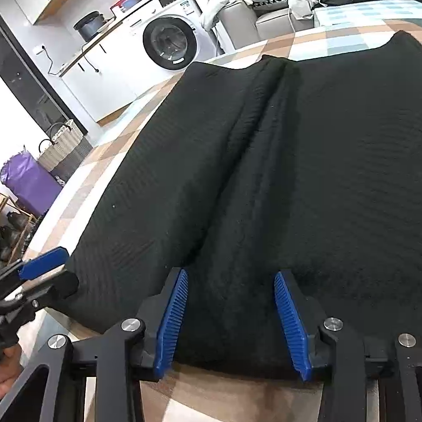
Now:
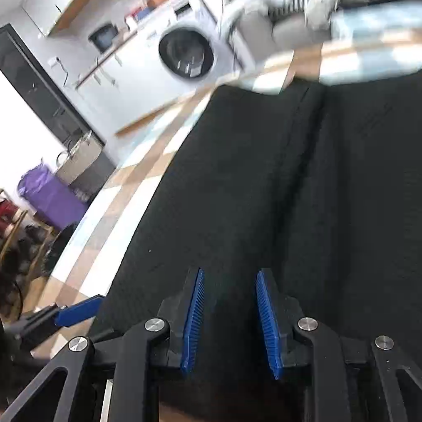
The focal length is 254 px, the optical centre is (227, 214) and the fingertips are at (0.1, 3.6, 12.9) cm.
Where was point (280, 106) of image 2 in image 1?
[241, 76]
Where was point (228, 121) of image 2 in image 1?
[194, 93]
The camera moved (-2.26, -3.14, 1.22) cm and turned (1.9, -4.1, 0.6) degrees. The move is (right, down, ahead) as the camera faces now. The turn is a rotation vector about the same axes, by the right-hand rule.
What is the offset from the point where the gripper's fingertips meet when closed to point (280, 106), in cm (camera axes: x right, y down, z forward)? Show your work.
Match in image 1: (241, 76)
Lens distortion: too large to triangulate
Depth by eye ≈ 26.1 cm
Right of the camera ≈ 5.9 cm
Down from the camera ≈ -12.1 cm
Offset = (right, down, depth) - fingertips = (5.9, -12.1, 26.1) - (0.1, 3.6, 12.9) = (5.8, -15.7, 13.2) cm
Between the fingers? no
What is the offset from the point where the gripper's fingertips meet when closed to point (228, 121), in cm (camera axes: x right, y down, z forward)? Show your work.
Match in image 1: (194, 93)
Lens distortion: too large to triangulate
Depth by eye ≈ 28.2 cm
Right of the camera ≈ 0.1 cm
Down from the camera ≈ -10.8 cm
Offset = (right, down, depth) - fingertips = (0.1, -10.8, 28.2) - (0.1, 3.6, 12.9) = (0.0, -14.4, 15.3) cm
Between the fingers? no
